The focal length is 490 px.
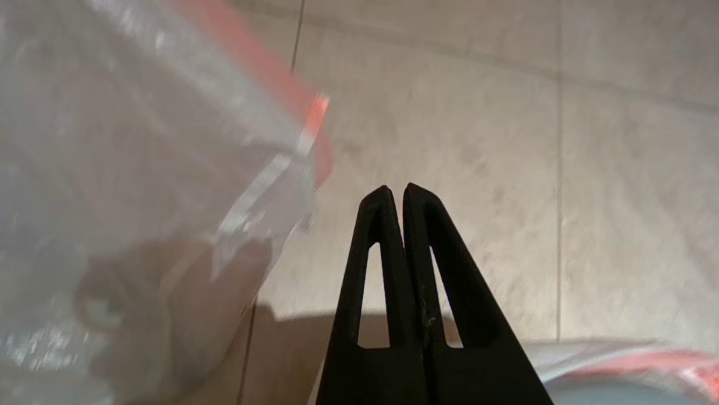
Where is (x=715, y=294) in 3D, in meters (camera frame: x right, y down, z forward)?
(0.393, 0.102, 0.530)

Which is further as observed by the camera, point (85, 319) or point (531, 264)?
point (531, 264)

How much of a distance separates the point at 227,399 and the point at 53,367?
0.139 meters

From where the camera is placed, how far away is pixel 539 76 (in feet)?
1.797

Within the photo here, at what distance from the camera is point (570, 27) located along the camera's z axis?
57.3cm

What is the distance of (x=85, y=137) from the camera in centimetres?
33.1

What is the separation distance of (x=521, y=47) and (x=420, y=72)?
0.417 feet

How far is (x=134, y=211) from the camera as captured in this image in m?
0.349

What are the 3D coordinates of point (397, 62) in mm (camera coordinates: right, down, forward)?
(40, -148, 517)

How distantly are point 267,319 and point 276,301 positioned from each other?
1.8 centimetres

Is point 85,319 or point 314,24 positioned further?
point 314,24

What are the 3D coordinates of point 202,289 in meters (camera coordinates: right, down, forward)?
(-0.122, 0.067, 0.368)

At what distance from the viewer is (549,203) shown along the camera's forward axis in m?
0.517

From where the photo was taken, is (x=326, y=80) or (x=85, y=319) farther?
(x=326, y=80)

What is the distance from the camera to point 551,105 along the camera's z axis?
1.780 ft

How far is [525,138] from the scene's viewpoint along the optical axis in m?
0.526

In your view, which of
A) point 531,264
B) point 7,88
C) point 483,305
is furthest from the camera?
point 531,264

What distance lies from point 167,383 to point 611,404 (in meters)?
0.307

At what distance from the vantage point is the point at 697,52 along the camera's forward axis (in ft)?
2.001

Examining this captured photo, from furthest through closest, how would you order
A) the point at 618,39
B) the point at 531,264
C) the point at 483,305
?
the point at 618,39
the point at 531,264
the point at 483,305

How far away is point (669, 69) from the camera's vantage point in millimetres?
594

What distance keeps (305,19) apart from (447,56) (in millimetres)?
156

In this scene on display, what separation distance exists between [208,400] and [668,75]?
625 mm
